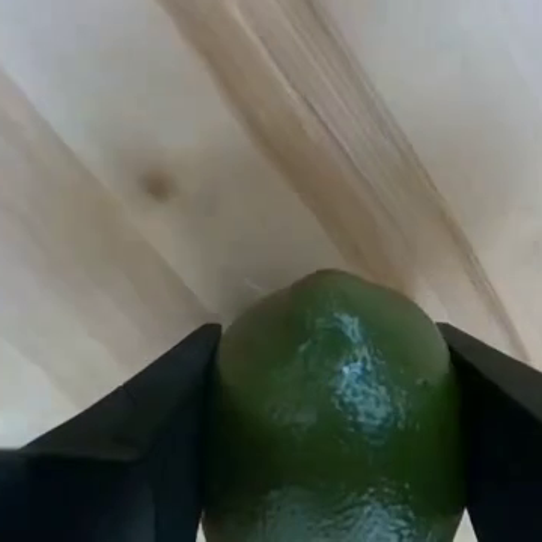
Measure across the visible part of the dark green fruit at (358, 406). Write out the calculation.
Physical size: about 4.3 cm
Opposite edges: (210, 406), (458, 406)
Size in pixels = 458 - 210 = 248 px
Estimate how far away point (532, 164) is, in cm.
10.8
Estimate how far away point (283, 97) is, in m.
0.099
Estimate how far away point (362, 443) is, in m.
0.075
